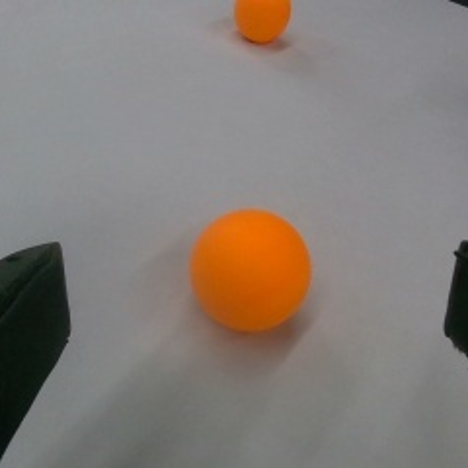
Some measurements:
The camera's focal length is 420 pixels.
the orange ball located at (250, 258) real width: 3.7 cm.
